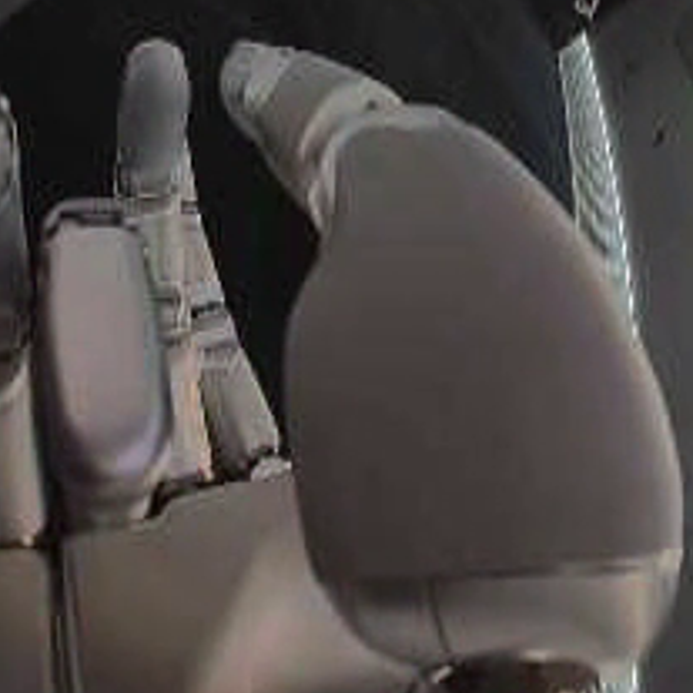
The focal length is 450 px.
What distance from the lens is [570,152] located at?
7.042 feet

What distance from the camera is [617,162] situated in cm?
191.2

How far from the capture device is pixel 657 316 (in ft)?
5.237

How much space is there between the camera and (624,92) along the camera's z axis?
6.448ft

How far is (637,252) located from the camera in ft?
5.673

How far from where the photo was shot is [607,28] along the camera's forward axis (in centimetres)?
213.4

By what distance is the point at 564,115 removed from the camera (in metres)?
2.224

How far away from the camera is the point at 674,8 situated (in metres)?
1.792
